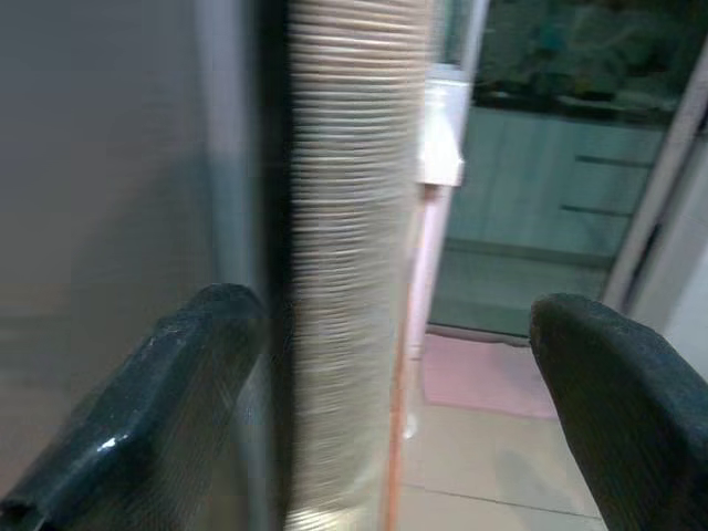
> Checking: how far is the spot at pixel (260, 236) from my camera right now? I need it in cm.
10.4 centimeters
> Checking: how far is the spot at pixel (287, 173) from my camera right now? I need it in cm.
9.4 centimeters
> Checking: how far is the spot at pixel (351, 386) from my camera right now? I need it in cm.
13.2 centimeters
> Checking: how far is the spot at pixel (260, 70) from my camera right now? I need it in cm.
8.8 centimeters
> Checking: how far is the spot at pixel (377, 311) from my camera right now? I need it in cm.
12.5 centimeters
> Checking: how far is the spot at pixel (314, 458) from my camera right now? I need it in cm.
13.9 centimeters
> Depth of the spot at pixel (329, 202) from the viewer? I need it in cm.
10.0 centimeters
